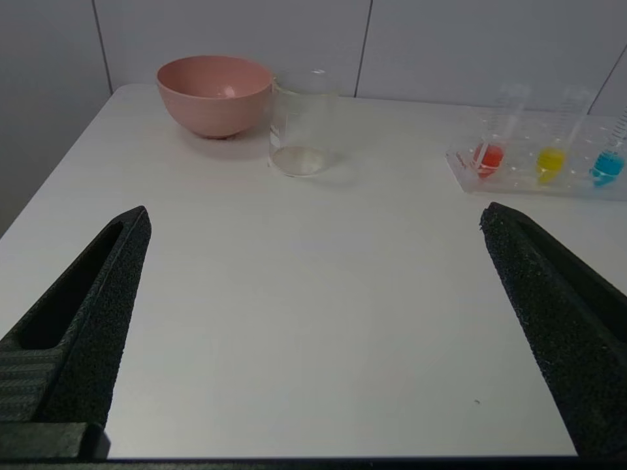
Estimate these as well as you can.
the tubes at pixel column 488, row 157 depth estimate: 517mm.
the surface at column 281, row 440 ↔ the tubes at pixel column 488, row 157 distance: 402mm.
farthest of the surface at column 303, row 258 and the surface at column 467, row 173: The surface at column 467, row 173.
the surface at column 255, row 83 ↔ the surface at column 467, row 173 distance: 308mm.
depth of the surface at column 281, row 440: 282mm.
